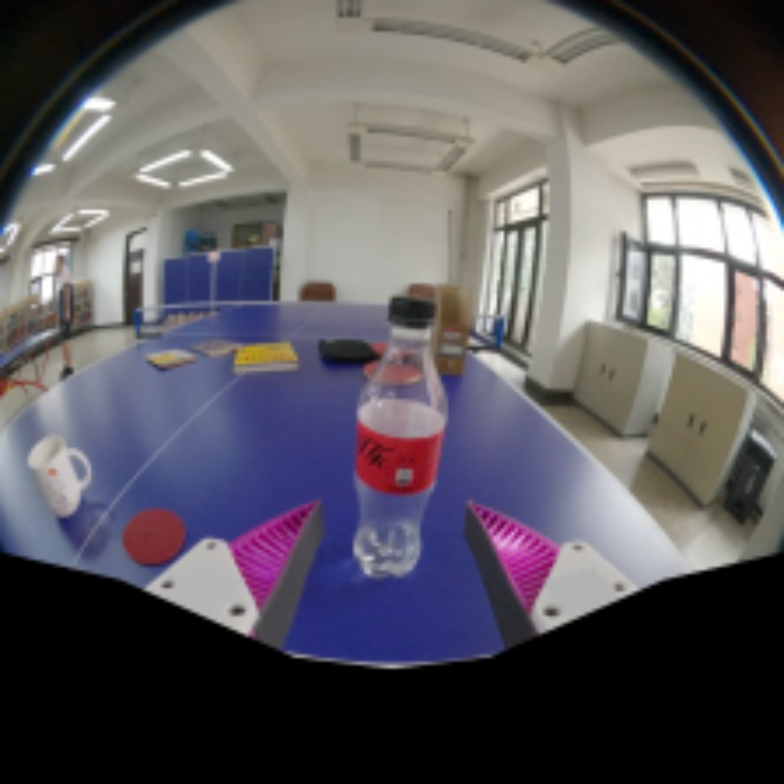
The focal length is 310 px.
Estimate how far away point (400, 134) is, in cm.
306.2
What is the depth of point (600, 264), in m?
2.54
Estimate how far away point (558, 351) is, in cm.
284.5
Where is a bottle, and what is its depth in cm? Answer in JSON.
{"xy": [400, 411], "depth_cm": 19.2}
